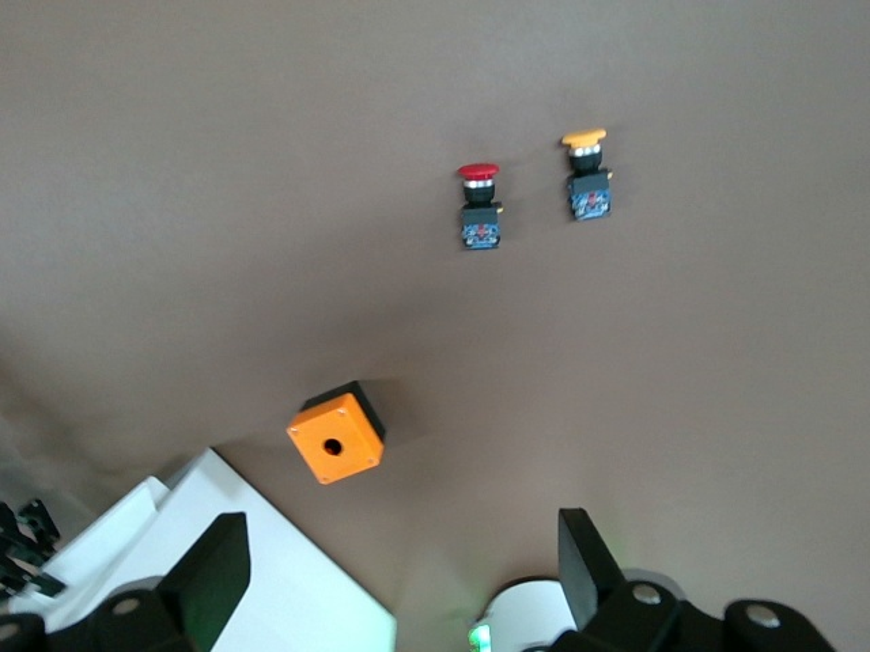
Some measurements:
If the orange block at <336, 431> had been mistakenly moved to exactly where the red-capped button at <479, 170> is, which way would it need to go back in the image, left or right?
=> left
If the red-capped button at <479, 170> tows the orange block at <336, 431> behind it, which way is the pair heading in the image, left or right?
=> right
